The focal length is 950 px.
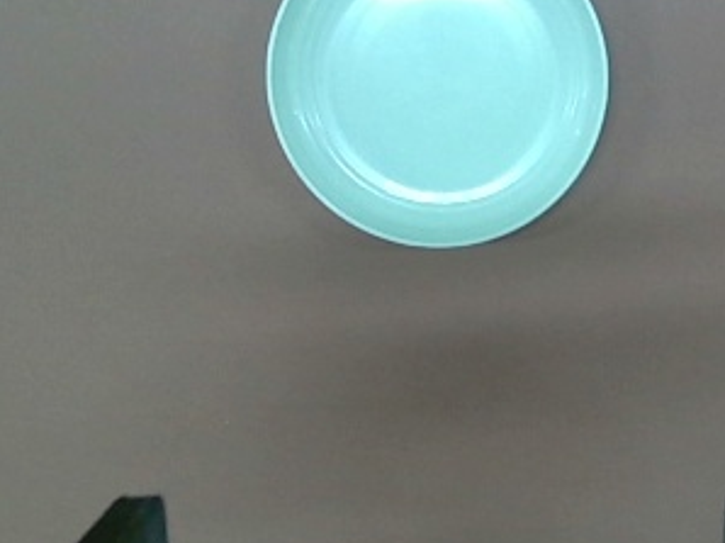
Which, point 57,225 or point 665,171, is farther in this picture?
point 57,225

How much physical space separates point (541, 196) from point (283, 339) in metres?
0.19

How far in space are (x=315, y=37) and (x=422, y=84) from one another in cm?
6.9

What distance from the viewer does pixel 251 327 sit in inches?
24.45

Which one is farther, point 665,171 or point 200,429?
point 200,429

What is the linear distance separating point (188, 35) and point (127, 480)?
293 millimetres

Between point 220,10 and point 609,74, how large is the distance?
0.776 feet

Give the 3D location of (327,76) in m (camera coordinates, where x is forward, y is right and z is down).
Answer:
(0.565, -0.020, -0.117)

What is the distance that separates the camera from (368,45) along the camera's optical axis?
0.56 meters

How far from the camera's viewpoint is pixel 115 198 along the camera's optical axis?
612 millimetres

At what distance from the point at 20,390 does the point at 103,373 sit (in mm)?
56

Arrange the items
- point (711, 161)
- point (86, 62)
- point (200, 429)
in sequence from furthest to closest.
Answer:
1. point (200, 429)
2. point (86, 62)
3. point (711, 161)

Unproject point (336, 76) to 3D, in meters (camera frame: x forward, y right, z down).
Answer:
(0.565, -0.015, -0.117)

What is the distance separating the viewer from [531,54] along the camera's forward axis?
542 mm

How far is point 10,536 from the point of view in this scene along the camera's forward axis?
688mm

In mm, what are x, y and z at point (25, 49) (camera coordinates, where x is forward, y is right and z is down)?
(596, -203, -136)

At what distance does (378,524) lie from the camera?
64.4 cm

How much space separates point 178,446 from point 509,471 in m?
0.21

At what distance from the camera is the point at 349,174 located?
571mm

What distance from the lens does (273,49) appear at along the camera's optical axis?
0.55m

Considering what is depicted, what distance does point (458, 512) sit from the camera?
24.92 inches

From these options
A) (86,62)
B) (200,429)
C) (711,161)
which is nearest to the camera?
(711,161)
